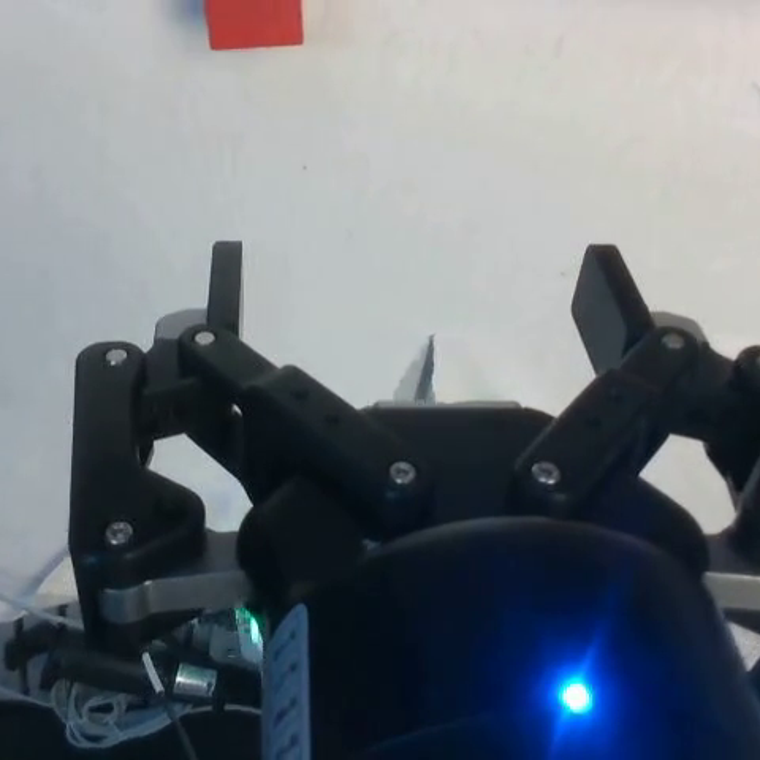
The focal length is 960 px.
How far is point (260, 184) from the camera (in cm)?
61.2
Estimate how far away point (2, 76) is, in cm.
56.0
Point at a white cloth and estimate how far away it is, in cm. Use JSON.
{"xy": [415, 170], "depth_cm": 60.9}
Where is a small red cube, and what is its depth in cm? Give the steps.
Pixel: (239, 24)
Edge pixels: (208, 25), (303, 25)
Apparent size = 303 - 208 = 95 px
True size ≈ 4.8 cm
Distance = focal length × true size / apparent size = 960 × 4.8 / 95 = 48.5 cm
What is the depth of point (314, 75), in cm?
56.5
